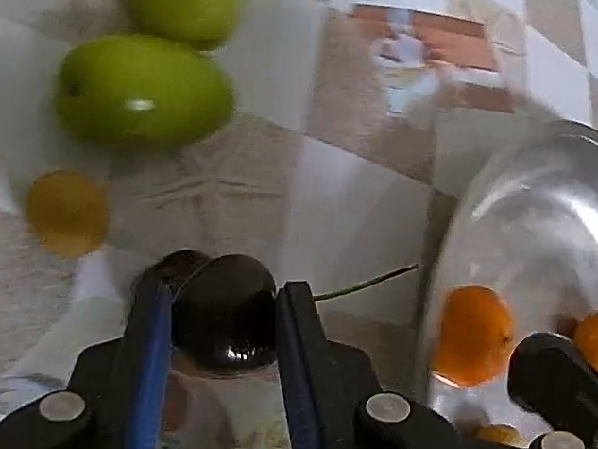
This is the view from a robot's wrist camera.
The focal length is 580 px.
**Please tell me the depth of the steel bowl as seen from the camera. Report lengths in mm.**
Roughly 269 millimeters.

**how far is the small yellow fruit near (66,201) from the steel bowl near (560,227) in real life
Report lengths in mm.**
Just about 252 millimeters.

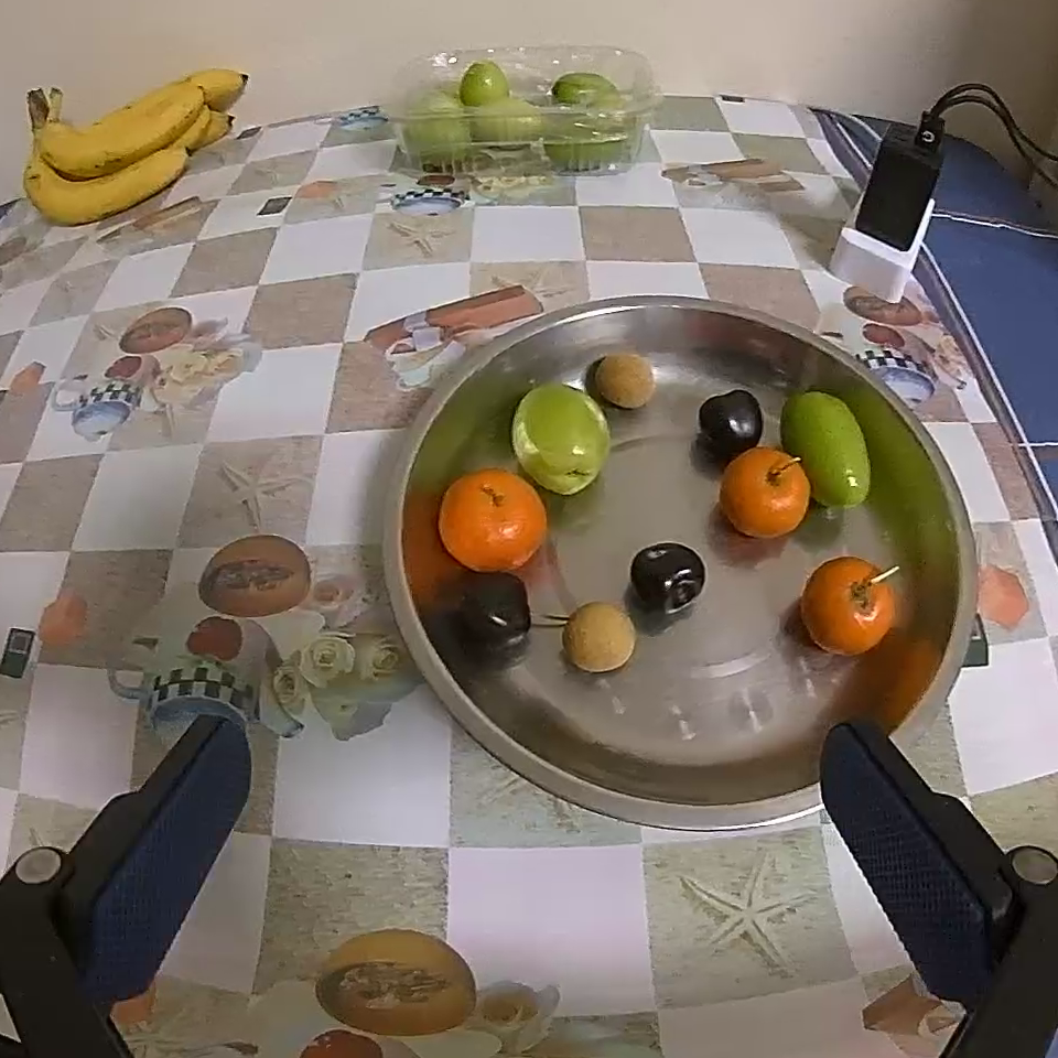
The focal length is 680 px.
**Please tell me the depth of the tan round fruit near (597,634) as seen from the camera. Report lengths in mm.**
Roughly 238 millimeters.

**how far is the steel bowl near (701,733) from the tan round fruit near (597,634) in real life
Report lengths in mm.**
Just about 55 millimeters.

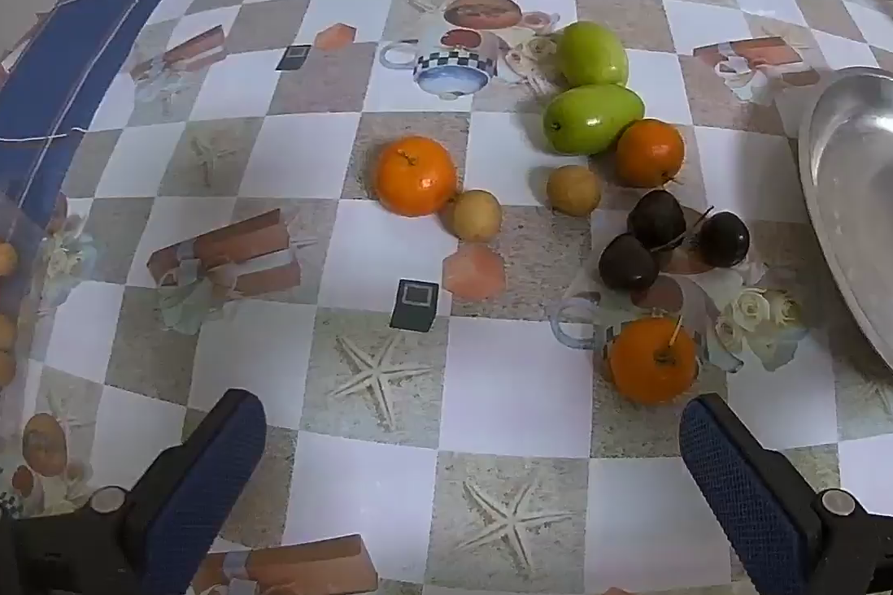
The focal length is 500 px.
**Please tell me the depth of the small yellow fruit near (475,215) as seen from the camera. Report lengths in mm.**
Roughly 233 millimeters.

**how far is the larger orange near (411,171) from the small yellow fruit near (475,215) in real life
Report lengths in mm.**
Just about 37 millimeters.

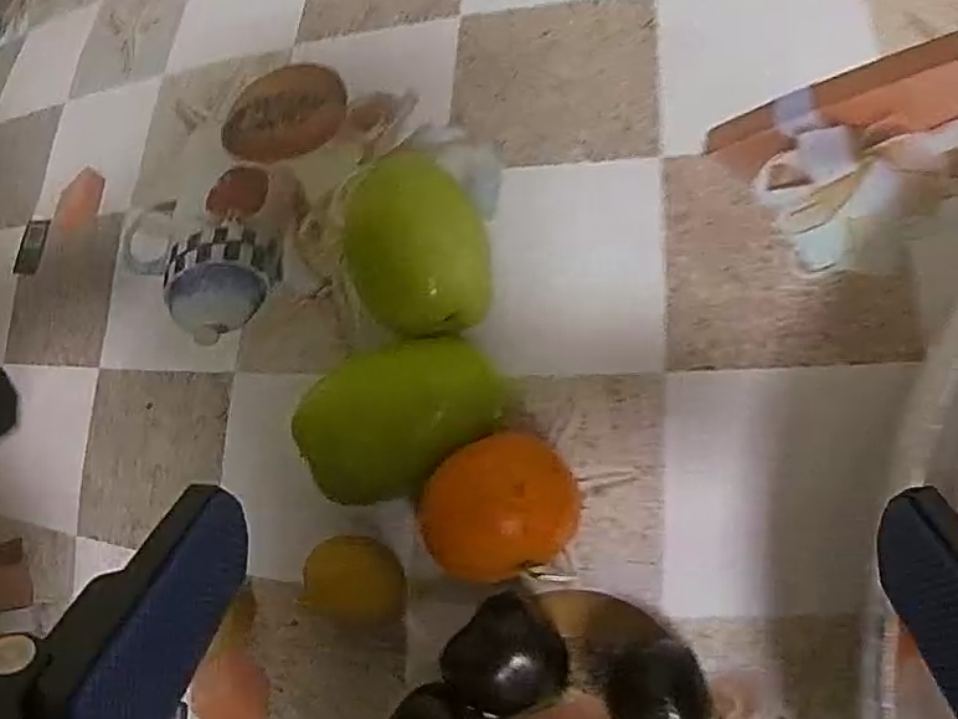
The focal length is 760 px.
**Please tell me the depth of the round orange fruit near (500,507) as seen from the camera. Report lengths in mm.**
Roughly 160 millimeters.

